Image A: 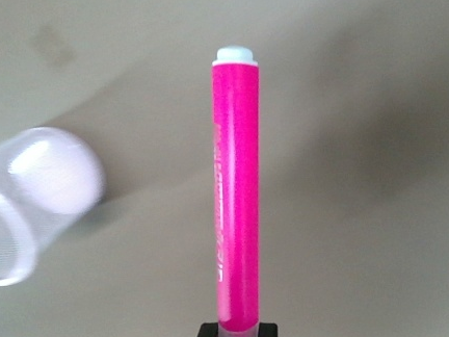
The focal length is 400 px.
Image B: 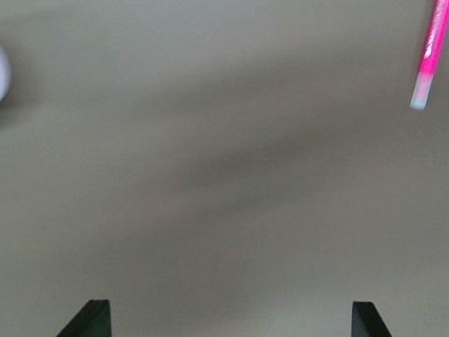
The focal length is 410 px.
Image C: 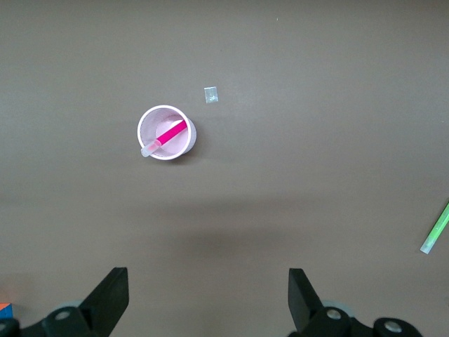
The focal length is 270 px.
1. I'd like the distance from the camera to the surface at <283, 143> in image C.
538 mm.
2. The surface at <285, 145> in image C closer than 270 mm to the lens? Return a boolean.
False
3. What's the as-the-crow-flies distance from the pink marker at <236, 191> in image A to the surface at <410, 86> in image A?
176 mm.
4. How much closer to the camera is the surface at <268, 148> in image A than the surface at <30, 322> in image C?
307 mm.
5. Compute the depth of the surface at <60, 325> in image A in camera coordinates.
450 mm.
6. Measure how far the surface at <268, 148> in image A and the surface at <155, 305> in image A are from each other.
209 mm.
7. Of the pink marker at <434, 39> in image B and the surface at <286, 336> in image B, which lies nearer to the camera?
The pink marker at <434, 39> in image B.
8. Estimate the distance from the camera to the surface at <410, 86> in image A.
252 mm.
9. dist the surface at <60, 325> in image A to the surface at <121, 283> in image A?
114 mm.
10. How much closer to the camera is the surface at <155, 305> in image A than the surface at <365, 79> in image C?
118 mm.
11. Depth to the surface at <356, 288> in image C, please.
581 mm.
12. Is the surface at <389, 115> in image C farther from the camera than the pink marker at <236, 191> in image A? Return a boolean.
True
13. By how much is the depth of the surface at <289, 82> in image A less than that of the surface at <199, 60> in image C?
246 mm.
